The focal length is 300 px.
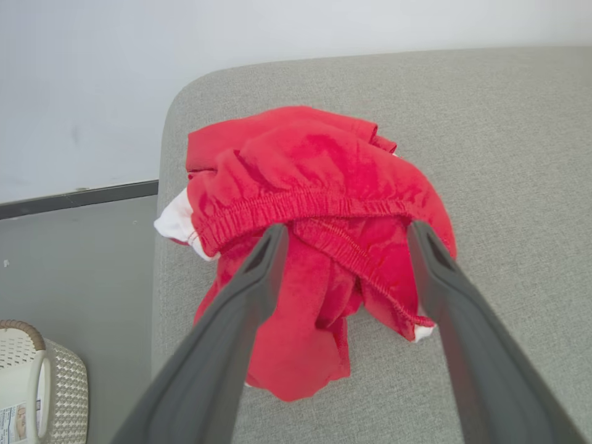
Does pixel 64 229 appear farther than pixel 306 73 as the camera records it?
Yes

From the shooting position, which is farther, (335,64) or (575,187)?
(335,64)

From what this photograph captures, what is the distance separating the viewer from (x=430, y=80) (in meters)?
0.315

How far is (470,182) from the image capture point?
25.5 centimetres

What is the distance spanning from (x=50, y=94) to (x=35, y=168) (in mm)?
232

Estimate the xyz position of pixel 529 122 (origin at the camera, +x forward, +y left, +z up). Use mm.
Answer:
(284, -245, 105)

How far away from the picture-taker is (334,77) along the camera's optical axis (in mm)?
318

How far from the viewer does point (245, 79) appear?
0.325 meters

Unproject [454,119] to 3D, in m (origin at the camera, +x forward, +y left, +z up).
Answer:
(0.289, -0.163, 0.104)

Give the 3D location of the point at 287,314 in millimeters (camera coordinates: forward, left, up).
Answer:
(141, 3, -43)

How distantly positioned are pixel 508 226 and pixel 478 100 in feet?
0.498

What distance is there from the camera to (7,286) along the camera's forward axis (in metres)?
0.661

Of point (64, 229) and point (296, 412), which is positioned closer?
point (296, 412)

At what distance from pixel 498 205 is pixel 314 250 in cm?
19.7

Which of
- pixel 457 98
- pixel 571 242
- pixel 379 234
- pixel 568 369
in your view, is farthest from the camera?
pixel 457 98

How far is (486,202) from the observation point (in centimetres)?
24.4

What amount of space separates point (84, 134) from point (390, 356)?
639 mm

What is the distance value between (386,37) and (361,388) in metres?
0.465

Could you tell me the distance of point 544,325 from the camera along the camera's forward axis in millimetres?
195

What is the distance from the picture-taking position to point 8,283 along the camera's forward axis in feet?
2.175

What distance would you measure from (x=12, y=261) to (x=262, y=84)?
2.313ft

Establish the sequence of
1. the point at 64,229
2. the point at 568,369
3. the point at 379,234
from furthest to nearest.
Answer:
the point at 64,229 → the point at 568,369 → the point at 379,234

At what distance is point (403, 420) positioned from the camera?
17.0 cm
